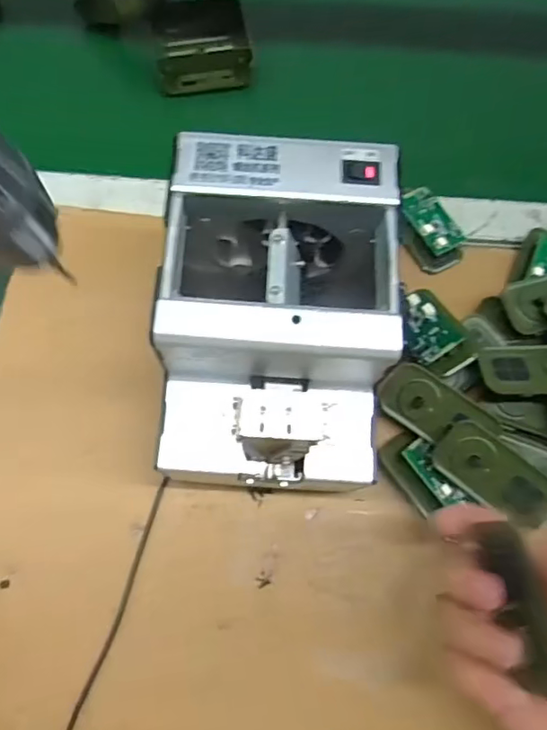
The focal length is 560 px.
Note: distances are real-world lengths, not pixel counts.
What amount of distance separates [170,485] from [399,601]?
6.54 inches

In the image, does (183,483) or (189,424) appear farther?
(183,483)

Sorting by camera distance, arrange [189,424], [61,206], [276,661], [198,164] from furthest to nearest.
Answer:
[61,206], [276,661], [189,424], [198,164]

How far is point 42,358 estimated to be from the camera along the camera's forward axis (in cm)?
41.9

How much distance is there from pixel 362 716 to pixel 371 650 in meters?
0.036

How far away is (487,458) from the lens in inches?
14.29

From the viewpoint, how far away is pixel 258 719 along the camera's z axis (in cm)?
34.8

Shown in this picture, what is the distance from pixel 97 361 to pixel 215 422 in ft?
0.498

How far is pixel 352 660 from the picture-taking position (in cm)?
35.9

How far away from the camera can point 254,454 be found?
317 millimetres

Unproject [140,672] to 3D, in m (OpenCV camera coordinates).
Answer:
(-0.082, 0.188, 0.351)

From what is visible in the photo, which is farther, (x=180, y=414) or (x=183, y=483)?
(x=183, y=483)

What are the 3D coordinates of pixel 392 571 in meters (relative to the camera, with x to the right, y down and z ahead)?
(0.076, 0.132, 0.372)

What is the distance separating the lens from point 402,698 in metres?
0.350

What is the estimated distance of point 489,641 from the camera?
0.916 feet

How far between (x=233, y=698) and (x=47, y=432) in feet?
0.705

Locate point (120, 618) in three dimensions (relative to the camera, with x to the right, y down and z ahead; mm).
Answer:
(-97, 160, 359)

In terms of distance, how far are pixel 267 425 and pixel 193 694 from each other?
0.592 feet

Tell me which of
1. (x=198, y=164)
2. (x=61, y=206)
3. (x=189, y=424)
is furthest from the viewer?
(x=61, y=206)

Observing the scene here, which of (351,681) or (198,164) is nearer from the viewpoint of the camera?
(198,164)

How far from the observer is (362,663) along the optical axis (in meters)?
0.358

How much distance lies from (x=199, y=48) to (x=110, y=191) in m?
0.173

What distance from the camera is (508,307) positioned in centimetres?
41.0
